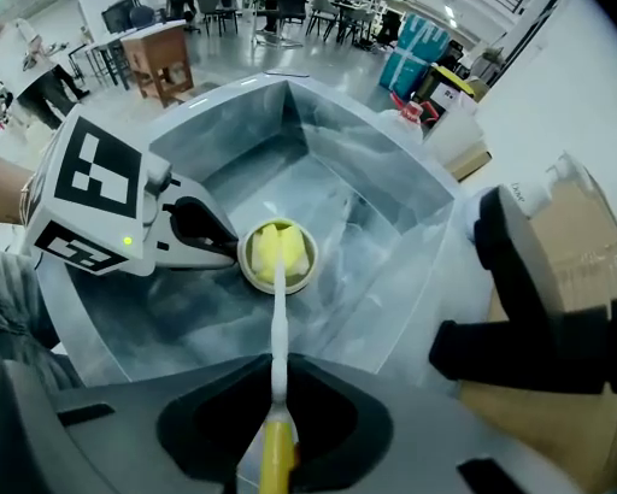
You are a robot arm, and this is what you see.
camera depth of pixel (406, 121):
62.1cm.
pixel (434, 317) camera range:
16.0cm.
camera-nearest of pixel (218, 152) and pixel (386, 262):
Pixel (218, 152).
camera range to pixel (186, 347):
19.1cm.
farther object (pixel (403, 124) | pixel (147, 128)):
Pixel (403, 124).
